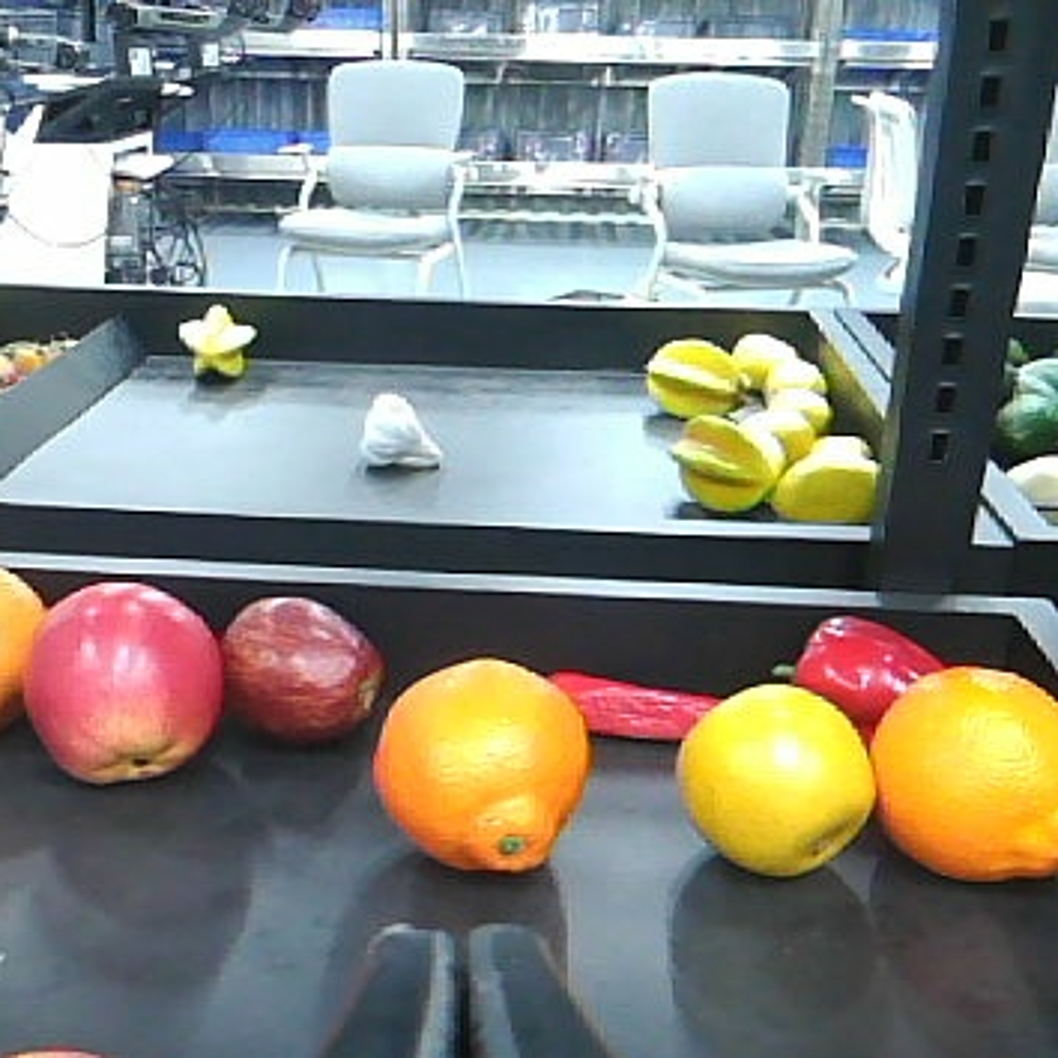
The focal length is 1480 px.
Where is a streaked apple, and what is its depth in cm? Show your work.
Pixel: (127, 664)
Edge pixels: (24, 695), (222, 666)
Apparent size = sqrt((222 - 24)^2 + (695 - 666)^2) = 200 px
Real size ≈ 9.2 cm
Depth = focal length * real size / apparent size = 1480 * 9.2 / 200 = 68.1 cm
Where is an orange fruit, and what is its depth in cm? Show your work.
Pixel: (479, 763)
Edge pixels: (433, 855), (526, 670)
Apparent size = sqrt((526 - 433)^2 + (855 - 670)^2) = 207 px
Real size ≈ 8.8 cm
Depth = focal length * real size / apparent size = 1480 * 8.8 / 207 = 62.9 cm
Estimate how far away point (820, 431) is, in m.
1.215
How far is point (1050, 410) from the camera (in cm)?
122.7
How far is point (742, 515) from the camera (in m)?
1.113
